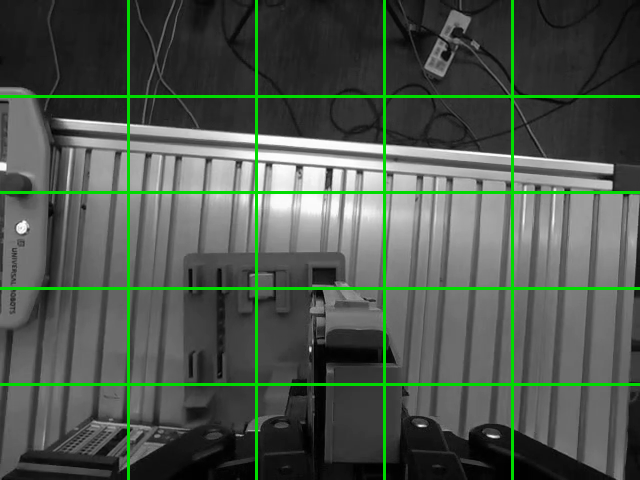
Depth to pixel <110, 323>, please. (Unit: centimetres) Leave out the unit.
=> 51.5
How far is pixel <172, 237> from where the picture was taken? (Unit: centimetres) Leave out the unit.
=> 52.1
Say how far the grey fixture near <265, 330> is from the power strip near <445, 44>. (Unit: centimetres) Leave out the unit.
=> 127.7
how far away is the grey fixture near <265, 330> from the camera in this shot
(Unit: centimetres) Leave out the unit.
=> 50.8
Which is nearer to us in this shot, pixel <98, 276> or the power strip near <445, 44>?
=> pixel <98, 276>
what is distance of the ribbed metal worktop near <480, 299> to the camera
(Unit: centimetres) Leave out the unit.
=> 52.1
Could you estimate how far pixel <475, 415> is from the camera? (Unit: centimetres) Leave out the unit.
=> 51.5
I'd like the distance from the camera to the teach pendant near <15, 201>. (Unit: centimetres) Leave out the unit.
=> 47.9
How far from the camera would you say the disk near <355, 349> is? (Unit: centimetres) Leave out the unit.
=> 11.4
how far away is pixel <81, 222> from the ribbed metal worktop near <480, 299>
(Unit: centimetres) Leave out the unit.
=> 53.7
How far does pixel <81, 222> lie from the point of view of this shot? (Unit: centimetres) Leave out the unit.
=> 52.1
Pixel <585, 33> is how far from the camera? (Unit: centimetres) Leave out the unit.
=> 140.0
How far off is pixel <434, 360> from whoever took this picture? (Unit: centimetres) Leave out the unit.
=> 51.8
